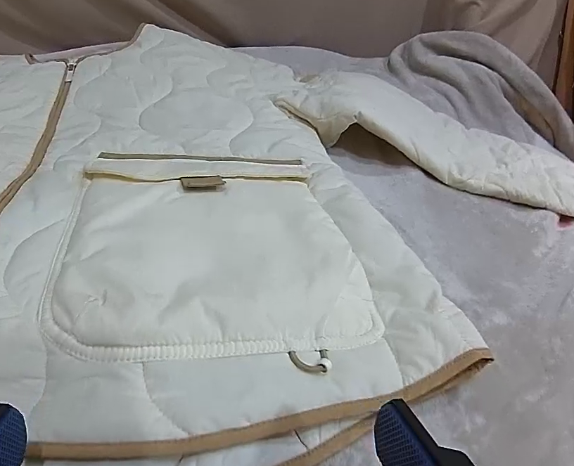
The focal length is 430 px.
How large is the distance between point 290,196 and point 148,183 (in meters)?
0.091

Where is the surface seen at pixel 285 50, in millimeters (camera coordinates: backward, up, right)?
(-665, 295, 7)

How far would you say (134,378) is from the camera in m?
0.141

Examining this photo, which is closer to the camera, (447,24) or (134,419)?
(134,419)

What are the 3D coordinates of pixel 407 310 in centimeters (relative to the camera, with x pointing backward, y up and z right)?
(-20.4, -3.6, 5.9)

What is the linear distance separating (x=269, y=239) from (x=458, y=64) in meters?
0.572

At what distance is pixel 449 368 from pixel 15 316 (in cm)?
18.8

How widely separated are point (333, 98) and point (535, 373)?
12.37 inches

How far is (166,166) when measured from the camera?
29.8 cm

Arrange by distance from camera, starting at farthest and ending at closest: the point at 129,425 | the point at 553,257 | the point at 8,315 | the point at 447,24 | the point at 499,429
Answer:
the point at 447,24
the point at 553,257
the point at 499,429
the point at 8,315
the point at 129,425

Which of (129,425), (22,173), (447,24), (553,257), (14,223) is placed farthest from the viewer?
(447,24)

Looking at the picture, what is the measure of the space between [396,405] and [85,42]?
0.686 meters

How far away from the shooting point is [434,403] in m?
0.184

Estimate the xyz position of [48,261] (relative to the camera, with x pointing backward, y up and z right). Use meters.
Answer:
(-0.185, -0.012, -0.113)

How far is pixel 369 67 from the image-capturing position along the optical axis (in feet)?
2.218

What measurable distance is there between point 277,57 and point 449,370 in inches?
22.43

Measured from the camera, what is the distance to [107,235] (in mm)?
206

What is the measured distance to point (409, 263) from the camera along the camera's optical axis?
23.4 cm

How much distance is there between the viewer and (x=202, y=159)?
0.319 m

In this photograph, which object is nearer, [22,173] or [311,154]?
[22,173]

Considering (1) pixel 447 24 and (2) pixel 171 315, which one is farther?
(1) pixel 447 24

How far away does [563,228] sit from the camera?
412mm

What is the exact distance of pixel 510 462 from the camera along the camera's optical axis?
16.4 cm
